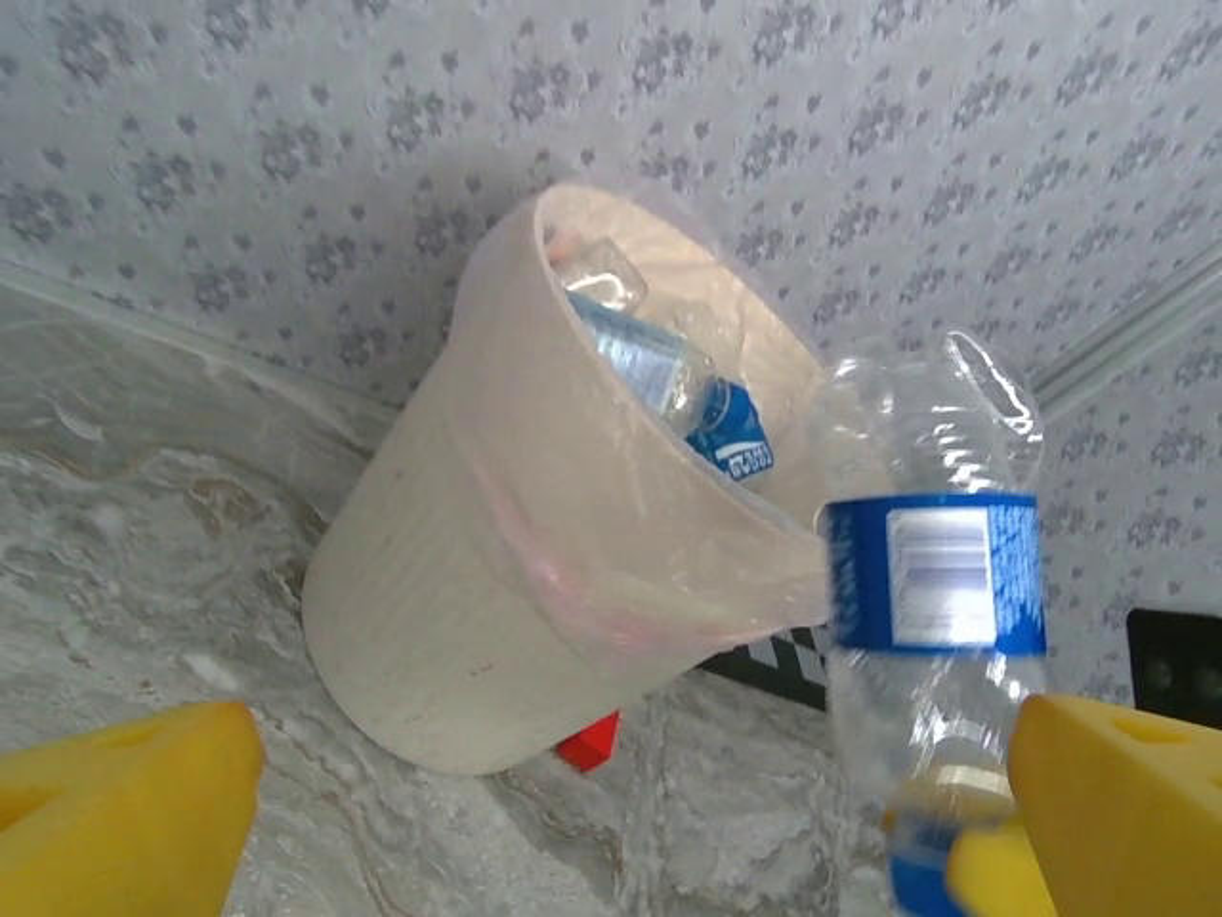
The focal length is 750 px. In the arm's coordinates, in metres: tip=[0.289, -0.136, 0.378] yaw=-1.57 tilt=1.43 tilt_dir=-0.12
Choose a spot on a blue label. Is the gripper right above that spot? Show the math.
Blue label: at (936, 572)
Going straight down, the gripper lands: below the picture
Offset right in the picture ≈ 0.093 m
Offset up in the picture ≈ 0.083 m
Picture right, in the arm's axes = (cos(yaw), sin(yaw)) = (cos(-1.57), sin(-1.57)) = (0.001, -1.000)
Picture up, in the arm's axes = (-sin(yaw), cos(yaw)) = (1.000, 0.001)
Move = offset right · picture right + offset up · picture up = 0.093 · (0.001, -1.000) + 0.083 · (1.000, 0.001) = (0.083, -0.093) m
New position = tip + move = (0.289, -0.136) + (0.083, -0.093) = (0.372, -0.229) m
Length of the move = √(0.083² + (-0.093)²) = 0.125 m
Lined up (within 0.02 m)? 0.125 ≥ 0.02, so no
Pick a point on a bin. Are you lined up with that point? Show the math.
Bin: at (531, 558)
Going straight down, the gripper lands: below the picture
Offset right in the picture ≈ 0.063 m
Offset up in the picture ≈ 0.191 m
Picture right, in the arm's axes = (cos(yaw), sin(yaw)) = (cos(-1.57), sin(-1.57)) = (0.001, -1.000)
Picture up, in the arm's axes = (-sin(yaw), cos(yaw)) = (1.000, 0.001)
Move = offset right · picture right + offset up · picture up = 0.063 · (0.001, -1.000) + 0.191 · (1.000, 0.001) = (0.191, -0.063) m
New position = tip + move = (0.289, -0.136) + (0.191, -0.063) = (0.480, -0.199) m
Length of the move = √(0.191² + (-0.063)²) = 0.201 m
Lined up (within 0.02 m)? 0.201 ≥ 0.02, so no
